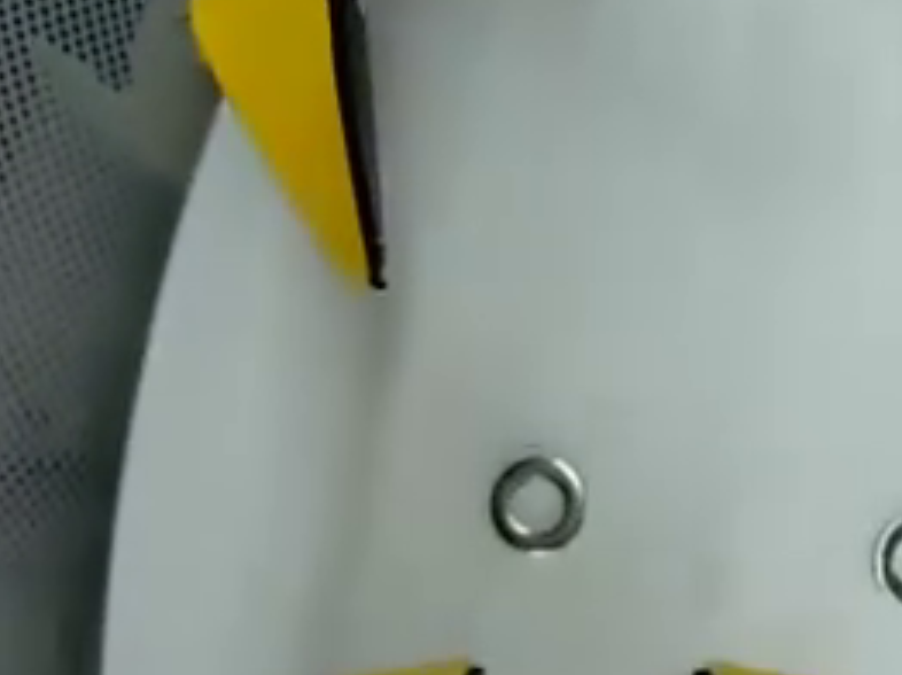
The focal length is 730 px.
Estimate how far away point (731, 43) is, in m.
0.166
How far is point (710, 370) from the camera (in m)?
0.149
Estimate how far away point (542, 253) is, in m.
0.157
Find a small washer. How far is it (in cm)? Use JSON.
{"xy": [542, 476], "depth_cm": 14.6}
